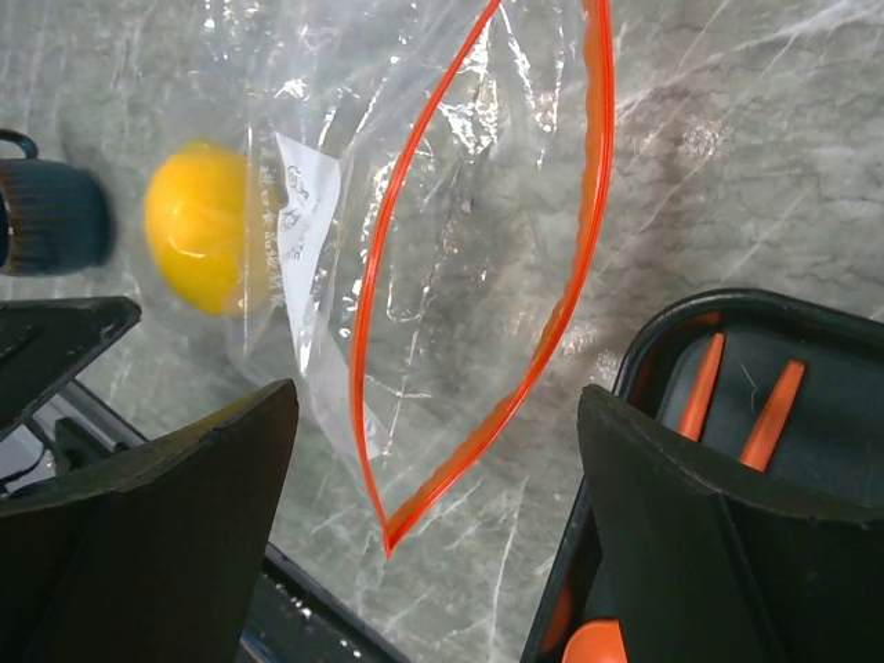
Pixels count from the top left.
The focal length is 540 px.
Operator: For my lab report, what is the width of the yellow lemon at pixel [195, 203]? (Unit: cm)
Robot: Approx. 5.9 cm
Operator: Give me the longest visible dimension of the yellow lemon at pixel [195, 203]. (Unit: cm)
Robot: Approx. 8.6 cm
Operator: How far does the yellow lemon at pixel [195, 203] lie from the point of view of this shot? (Unit: cm)
Robot: Approx. 26.4 cm
